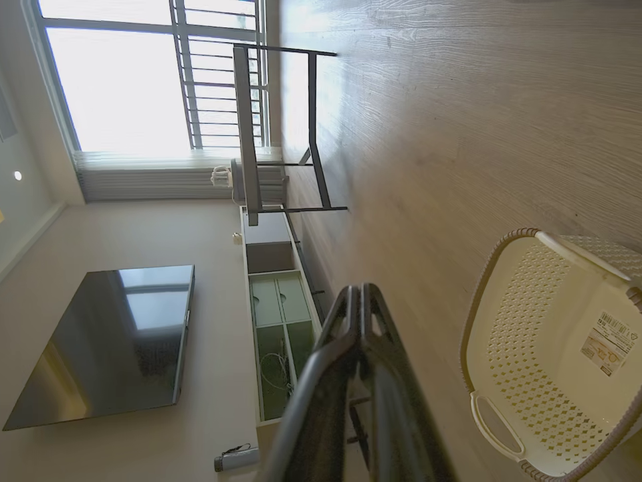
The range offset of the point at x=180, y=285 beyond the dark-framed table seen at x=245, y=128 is 100 cm.
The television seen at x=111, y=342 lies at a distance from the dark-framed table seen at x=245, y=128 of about 142 cm.
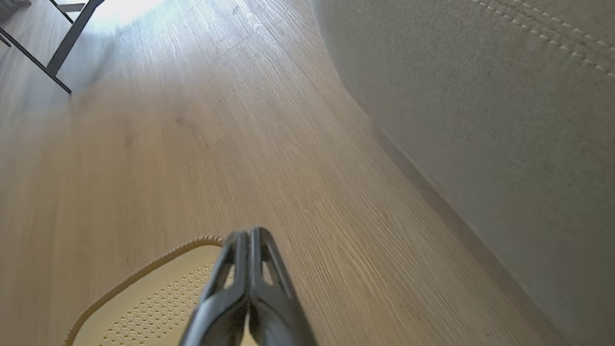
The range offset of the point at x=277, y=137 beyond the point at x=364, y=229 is 17 cm.
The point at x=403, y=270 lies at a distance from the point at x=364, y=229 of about 8 cm.
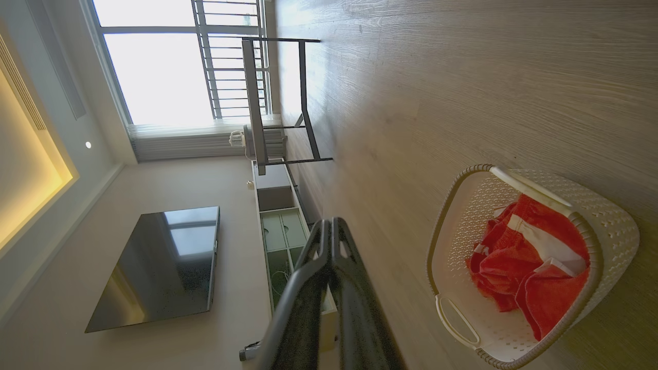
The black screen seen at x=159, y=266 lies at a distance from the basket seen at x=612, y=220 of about 228 cm.
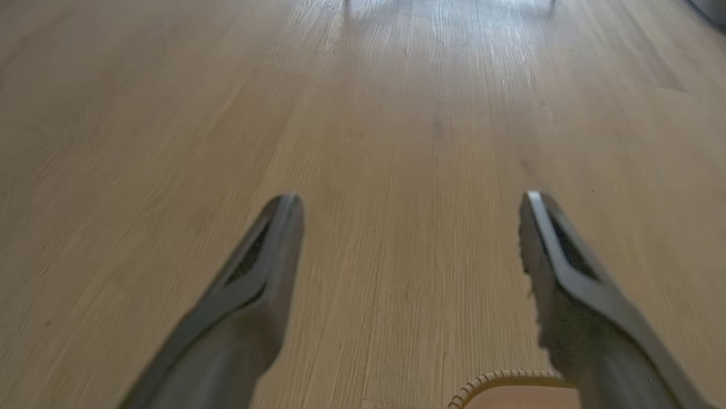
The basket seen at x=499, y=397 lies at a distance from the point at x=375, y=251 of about 32 cm.
